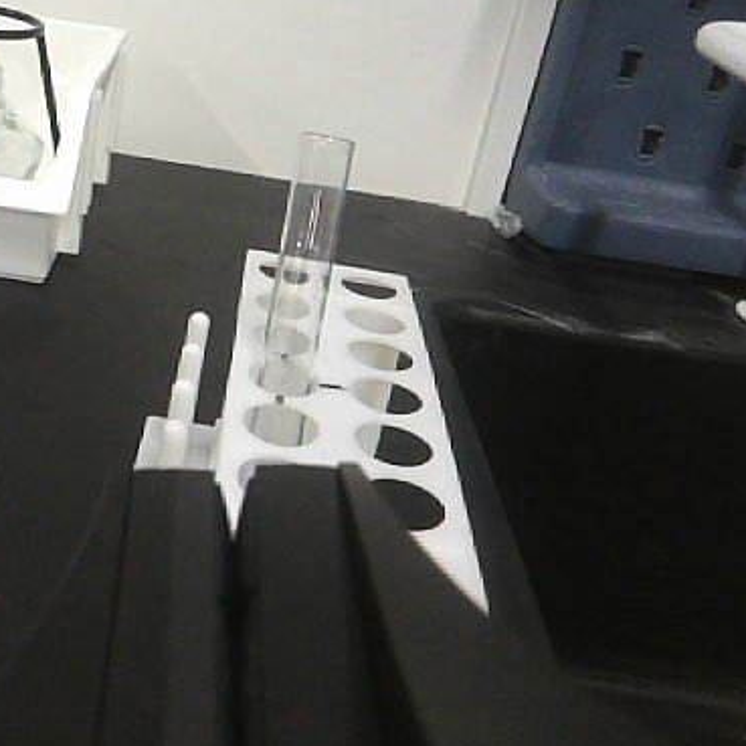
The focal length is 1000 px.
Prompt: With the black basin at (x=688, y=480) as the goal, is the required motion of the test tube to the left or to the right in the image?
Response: Right.

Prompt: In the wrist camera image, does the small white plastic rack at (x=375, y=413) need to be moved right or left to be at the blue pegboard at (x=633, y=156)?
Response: Right.

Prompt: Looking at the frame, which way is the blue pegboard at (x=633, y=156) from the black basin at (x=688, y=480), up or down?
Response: Up.

